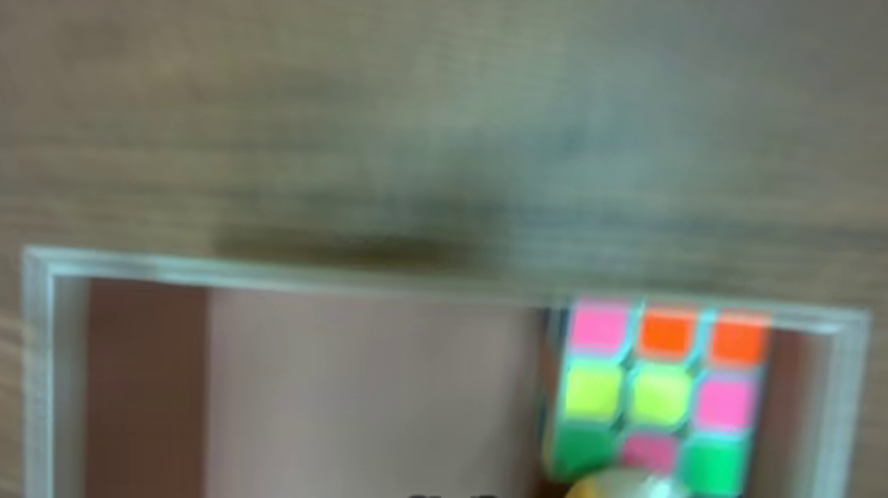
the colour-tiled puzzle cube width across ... 6 cm
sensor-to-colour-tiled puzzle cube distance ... 17 cm
